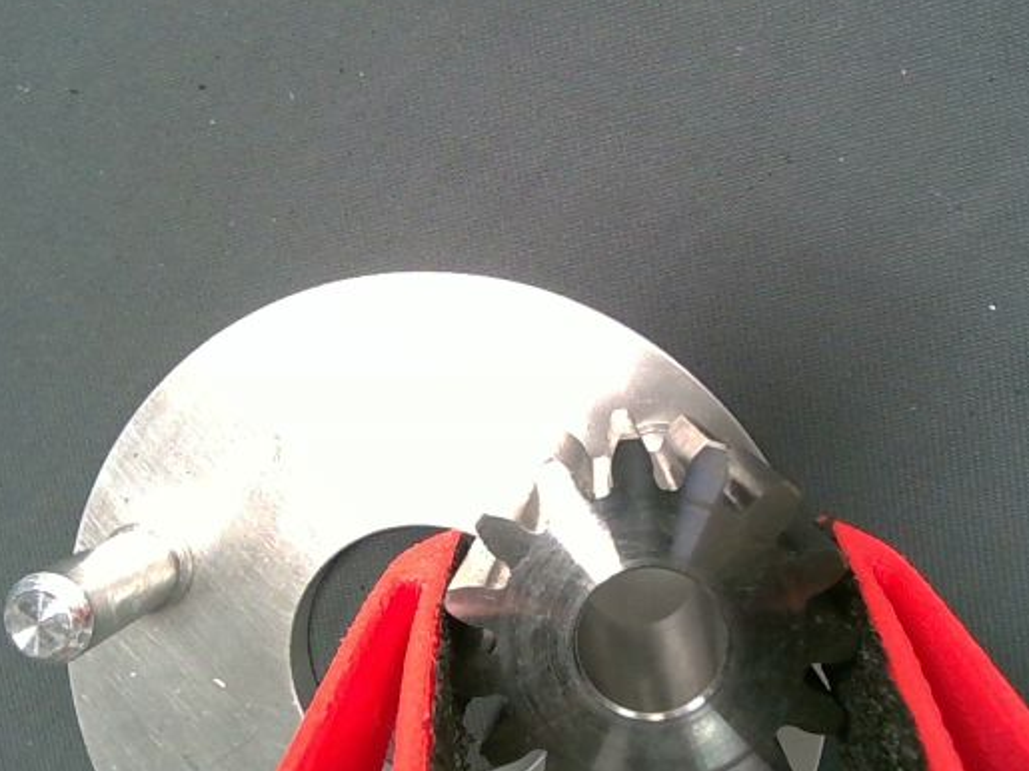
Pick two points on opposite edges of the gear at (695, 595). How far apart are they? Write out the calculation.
Real span ≈ 3.7 cm
Endpoints: (543, 748), (799, 492)
Span in pixels = sqrt((799 - 543)^2 + (748 - 492)^2) = 362 px
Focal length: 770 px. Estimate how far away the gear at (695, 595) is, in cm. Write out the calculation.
Depth = focal length * real span / span in pixels = 770 * 3.7 / 362 = 7.9 cm
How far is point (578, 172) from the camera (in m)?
0.130
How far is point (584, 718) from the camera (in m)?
0.075
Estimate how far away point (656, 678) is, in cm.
7.4
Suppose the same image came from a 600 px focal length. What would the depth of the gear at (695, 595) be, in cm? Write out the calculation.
Depth = focal length * real span / span in pixels = 600 * 3.7 / 362 = 6.1 cm
